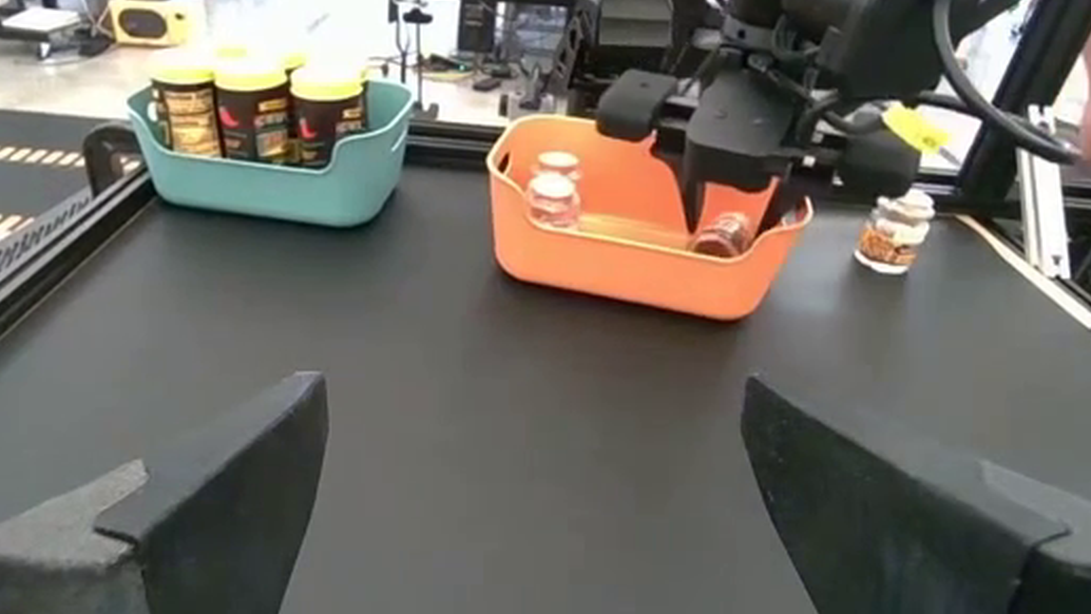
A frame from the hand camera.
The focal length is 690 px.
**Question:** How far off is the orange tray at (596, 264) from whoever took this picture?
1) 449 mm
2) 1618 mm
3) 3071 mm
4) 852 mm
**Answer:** 1

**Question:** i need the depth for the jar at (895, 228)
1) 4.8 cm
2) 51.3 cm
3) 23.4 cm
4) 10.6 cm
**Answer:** 2

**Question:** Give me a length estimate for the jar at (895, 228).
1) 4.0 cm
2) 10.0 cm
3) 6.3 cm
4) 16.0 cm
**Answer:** 3

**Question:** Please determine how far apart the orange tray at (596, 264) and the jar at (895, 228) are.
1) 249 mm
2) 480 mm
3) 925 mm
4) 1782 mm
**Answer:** 1

